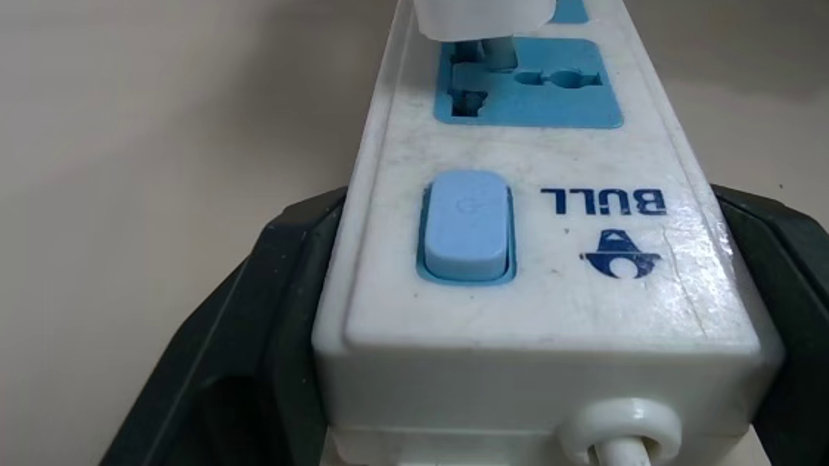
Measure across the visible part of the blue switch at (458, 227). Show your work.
True size ≈ 1.1 cm
Edges: (424, 227), (511, 227)
Apparent size = 511 - 424 = 87 px
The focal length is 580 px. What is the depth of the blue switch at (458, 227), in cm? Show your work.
Distance = focal length · true size / apparent size = 580 · 1.1 / 87 = 7.3 cm
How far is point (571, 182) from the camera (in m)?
0.089
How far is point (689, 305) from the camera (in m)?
0.072
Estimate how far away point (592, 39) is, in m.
0.126
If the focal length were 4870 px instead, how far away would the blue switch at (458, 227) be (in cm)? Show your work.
Distance = focal length · true size / apparent size = 4870 · 1.1 / 87 = 61.6 cm
